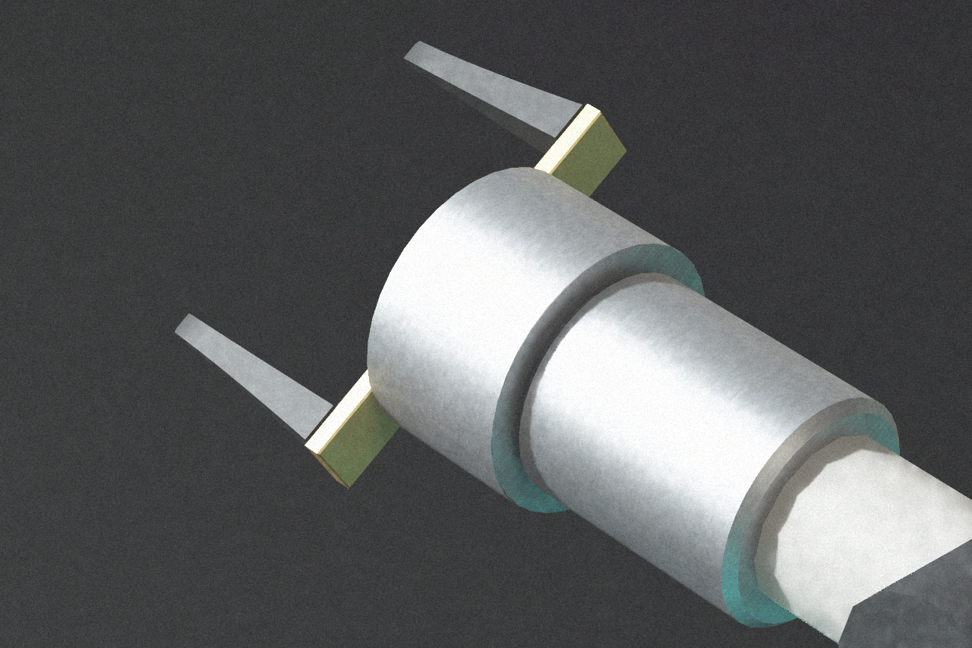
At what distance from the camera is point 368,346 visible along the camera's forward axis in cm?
102.5

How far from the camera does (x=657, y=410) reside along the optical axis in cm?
97.0

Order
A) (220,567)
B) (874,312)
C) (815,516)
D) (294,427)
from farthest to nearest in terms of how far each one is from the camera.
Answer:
(874,312)
(220,567)
(294,427)
(815,516)

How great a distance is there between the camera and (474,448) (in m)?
1.01

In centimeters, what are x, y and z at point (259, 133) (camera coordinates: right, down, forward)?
(-16.0, -13.5, 267.3)

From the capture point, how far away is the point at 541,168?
1050 millimetres

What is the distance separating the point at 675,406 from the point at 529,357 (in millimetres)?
46

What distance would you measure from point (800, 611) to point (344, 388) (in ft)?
4.88

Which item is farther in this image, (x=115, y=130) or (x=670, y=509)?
(x=115, y=130)

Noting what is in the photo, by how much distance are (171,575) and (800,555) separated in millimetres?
1361

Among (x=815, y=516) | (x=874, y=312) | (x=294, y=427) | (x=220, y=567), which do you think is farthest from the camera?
(x=874, y=312)

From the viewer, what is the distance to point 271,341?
247.4 centimetres

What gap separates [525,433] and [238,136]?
1.69 meters

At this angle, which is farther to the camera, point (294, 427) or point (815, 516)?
point (294, 427)

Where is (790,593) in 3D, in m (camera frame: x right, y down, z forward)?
(0.077, 0.068, 0.957)

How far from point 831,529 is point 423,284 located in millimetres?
137

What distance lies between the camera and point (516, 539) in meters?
2.32

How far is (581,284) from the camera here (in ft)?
3.27

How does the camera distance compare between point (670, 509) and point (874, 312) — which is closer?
point (670, 509)

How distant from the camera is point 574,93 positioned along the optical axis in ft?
8.95

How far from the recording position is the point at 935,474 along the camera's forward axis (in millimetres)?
2382

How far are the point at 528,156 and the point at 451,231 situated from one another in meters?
1.65

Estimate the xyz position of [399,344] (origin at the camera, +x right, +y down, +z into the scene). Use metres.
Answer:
(-0.023, 0.005, 1.015)
